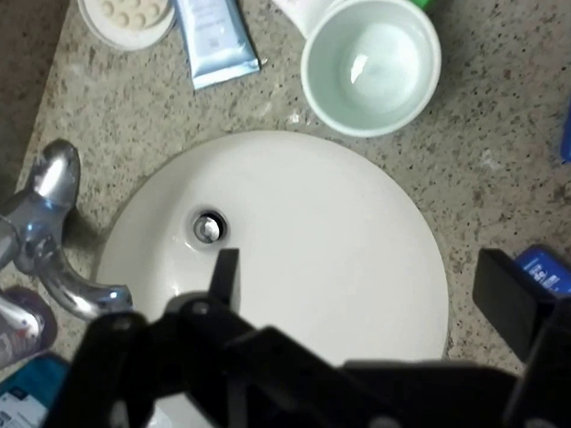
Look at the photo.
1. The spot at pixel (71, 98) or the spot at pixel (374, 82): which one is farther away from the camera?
spot at pixel (71, 98)
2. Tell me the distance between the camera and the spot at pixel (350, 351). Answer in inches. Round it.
16
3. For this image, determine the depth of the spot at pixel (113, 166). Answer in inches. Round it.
16
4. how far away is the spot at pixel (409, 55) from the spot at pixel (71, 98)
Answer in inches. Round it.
12
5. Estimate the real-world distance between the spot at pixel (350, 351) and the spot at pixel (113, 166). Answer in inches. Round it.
11
